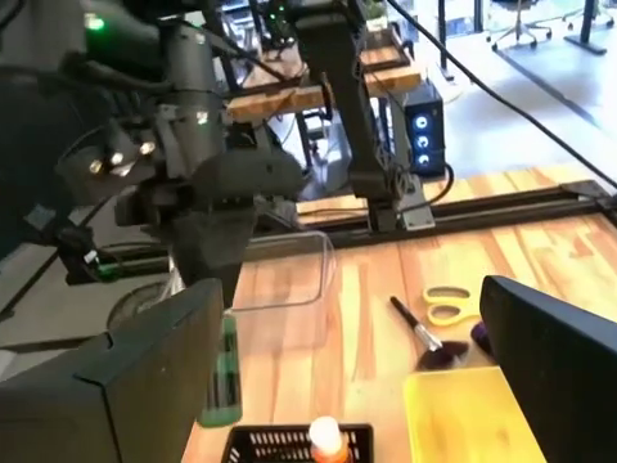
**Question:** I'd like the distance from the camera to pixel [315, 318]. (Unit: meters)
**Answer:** 0.548 m, roughly.

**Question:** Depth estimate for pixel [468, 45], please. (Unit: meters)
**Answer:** The camera is 4.526 m from pixel [468, 45].

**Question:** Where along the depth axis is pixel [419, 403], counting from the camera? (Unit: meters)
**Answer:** 0.459 m, roughly.

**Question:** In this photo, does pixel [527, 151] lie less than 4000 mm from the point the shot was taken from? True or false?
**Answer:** true

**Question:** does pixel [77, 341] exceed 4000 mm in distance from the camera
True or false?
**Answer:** false

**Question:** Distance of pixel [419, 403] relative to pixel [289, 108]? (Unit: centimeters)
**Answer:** Approximately 138.9 cm.

